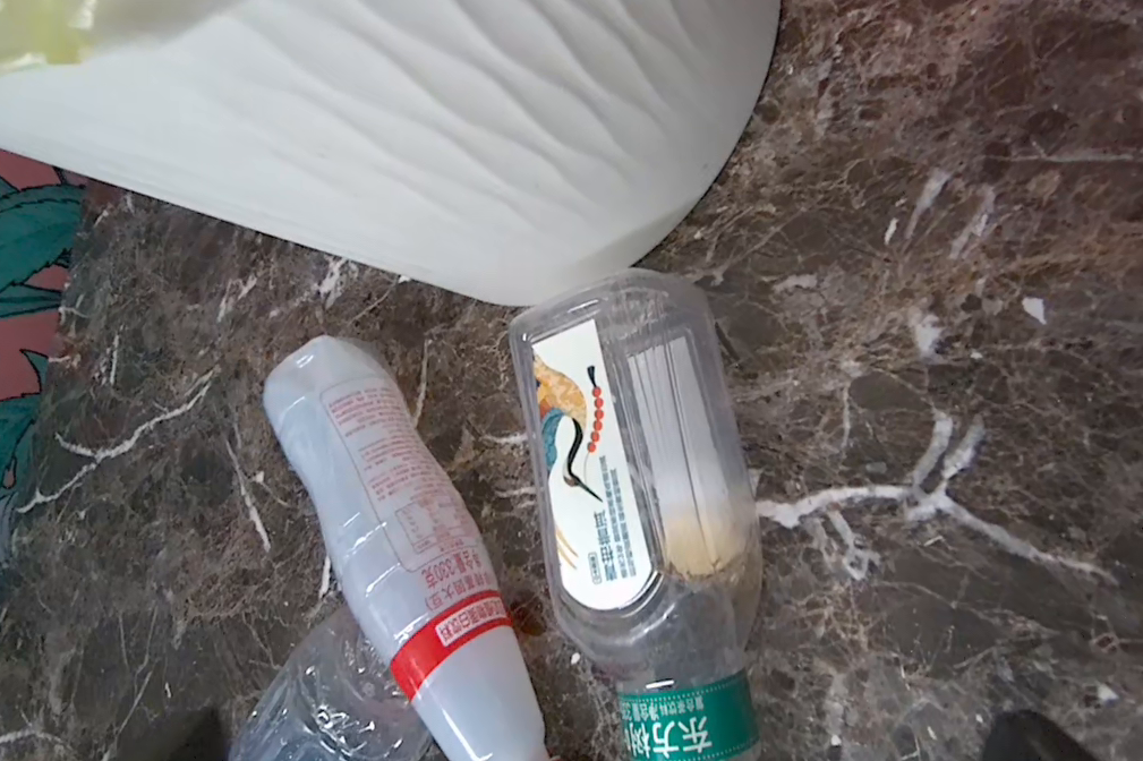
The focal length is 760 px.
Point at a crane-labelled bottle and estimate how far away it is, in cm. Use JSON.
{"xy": [603, 462], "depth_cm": 22.2}
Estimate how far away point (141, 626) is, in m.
0.47
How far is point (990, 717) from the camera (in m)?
0.21
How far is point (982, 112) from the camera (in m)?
0.25
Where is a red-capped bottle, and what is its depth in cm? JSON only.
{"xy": [412, 579], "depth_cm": 27.4}
